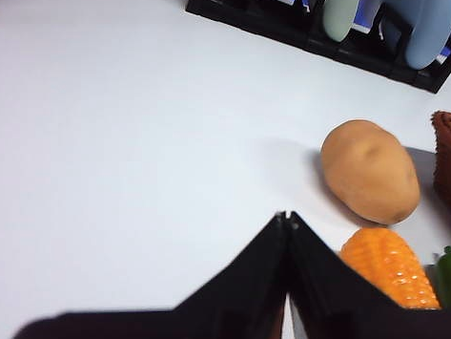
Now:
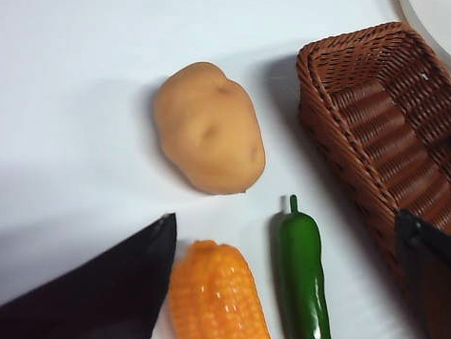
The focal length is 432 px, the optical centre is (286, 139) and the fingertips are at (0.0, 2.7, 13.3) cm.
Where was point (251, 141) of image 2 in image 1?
[406, 168]
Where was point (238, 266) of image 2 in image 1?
[405, 245]
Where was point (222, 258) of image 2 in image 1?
[389, 232]
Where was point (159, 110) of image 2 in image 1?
[326, 148]
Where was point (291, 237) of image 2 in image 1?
out of view
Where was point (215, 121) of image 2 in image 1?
[376, 144]
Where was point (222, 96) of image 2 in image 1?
[380, 133]
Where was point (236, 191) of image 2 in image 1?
[393, 213]
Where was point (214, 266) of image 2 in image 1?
[383, 234]
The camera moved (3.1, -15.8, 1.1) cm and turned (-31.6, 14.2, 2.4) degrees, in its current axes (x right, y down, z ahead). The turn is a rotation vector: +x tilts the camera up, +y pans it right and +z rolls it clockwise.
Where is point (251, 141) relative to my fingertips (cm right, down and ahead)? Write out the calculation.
Same point in image 1: (406, 168)
Lens distortion: small
Corrected for the turn = (406, 168) rotated by (31.6, -14.2, -2.4) degrees = (297, -89)
Parallax in y = -89 - 141 = -230 px
Pixels from centre = -89 - 139 = -228 px
Depth = (focal length * move down - pixels from centre * move ahead) / parallax = (432 * (-15.8) - (-228) * 1.1) / (-230) = (-6825.6 - (-250.8)) / (-230) = -6574.8 / (-230) = 28.6 cm
Right of the camera = (x - centre x) * depth / focal length = (251 - 286) * 28.6 / 432 = -2.3 cm
Down from the camera = (y - centre y) * depth / focal length = (141 - 139) * 28.6 / 432 = 0.1 cm
Offset = (right, down, depth) - fingertips = (-2.3, 0.1, 28.6) - (0.0, 2.7, 13.3) = (-2.3, -2.6, 15.3) cm
Between the fingers? no
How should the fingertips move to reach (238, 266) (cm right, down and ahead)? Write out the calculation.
Same point in image 1: (405, 245)
Lens distortion: small
Corrected for the turn = (405, 245) rotated by (31.6, -14.2, -2.4) degrees = (293, -3)
Parallax in y = -3 - 266 = -269 px
Pixels from centre = -3 - 139 = -142 px
Depth = (focal length * move down - pixels from centre * move ahead) / parallax = (432 * (-15.8) - (-142) * 1.1) / (-269) = (-6825.6 - (-156.2)) / (-269) = -6669.4 / (-269) = 24.8 cm
Right of the camera = (x - centre x) * depth / focal length = (238 - 286) * 24.8 / 432 = -2.8 cm
Down from the camera = (y - centre y) * depth / focal length = (266 - 139) * 24.8 / 432 = 7.3 cm
Offset = (right, down, depth) - fingertips = (-2.8, 7.3, 24.8) - (0.0, 2.7, 13.3) = (-2.8, 4.6, 11.5) cm
Between the fingers? no
